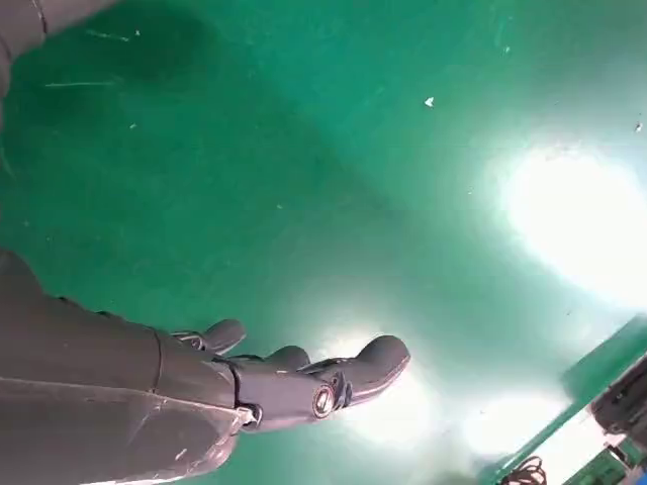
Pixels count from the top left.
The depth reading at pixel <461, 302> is thirty-two centimetres.
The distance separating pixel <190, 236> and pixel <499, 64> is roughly sixteen centimetres.
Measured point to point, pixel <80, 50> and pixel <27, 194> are five centimetres apart.
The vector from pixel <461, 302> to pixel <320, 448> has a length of sixteen centimetres.
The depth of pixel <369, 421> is thirty-seven centimetres.
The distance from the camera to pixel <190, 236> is eighteen centimetres.
